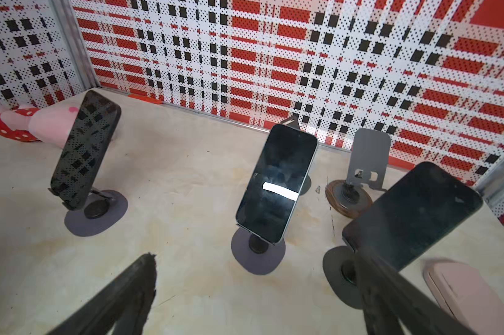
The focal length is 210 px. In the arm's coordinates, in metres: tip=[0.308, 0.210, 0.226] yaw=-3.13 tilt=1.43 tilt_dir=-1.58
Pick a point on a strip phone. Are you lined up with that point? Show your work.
Strip phone: pixel (276, 185)
Going straight down, the gripper lands: below the image
Gap right in the image ≈ 0.042 m
Gap up in the image ≈ 0.159 m
Image right, in the arm's axes = (cos(yaw), sin(yaw)) = (cos(-3.13), sin(-3.13)) = (-1.000, -0.012)
Image up, in the arm's axes = (-sin(yaw), cos(yaw)) = (0.012, -1.000)
Move = gap right × image right + gap up × image up = 0.042 × (-1.000, -0.012) + 0.159 × (0.012, -1.000) = (-0.040, -0.160) m
New position = tip + move = (0.308, 0.210) + (-0.040, -0.160) = (0.268, 0.050) m
Length of the move = √((-0.040)² + (-0.160)²) = 0.165 m
Lined up (within 0.02 m)? 0.165 ≥ 0.02, so no
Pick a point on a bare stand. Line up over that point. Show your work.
Bare stand: pixel (369, 153)
Going straight down, the gripper lands: below the image
Gap right in the image ≈ 0.223 m
Gap up in the image ≈ 0.254 m
Image right, in the arm's axes = (cos(yaw), sin(yaw)) = (cos(-3.13), sin(-3.13)) = (-1.000, -0.012)
Image up, in the arm's axes = (-sin(yaw), cos(yaw)) = (0.012, -1.000)
Move = gap right × image right + gap up × image up = 0.223 × (-1.000, -0.012) + 0.254 × (0.012, -1.000) = (-0.220, -0.257) m
New position = tip + move = (0.308, 0.210) + (-0.220, -0.257) = (0.088, -0.047) m
Length of the move = √((-0.220)² + (-0.257)²) = 0.338 m
Lined up to begin with (within 0.02 m)? 0.338 ≥ 0.02, so no
